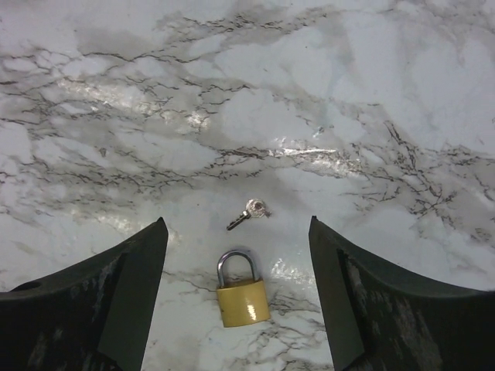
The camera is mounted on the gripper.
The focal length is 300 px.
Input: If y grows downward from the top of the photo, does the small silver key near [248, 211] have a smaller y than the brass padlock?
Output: yes
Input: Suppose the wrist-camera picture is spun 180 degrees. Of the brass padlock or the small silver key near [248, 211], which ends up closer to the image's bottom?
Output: the small silver key
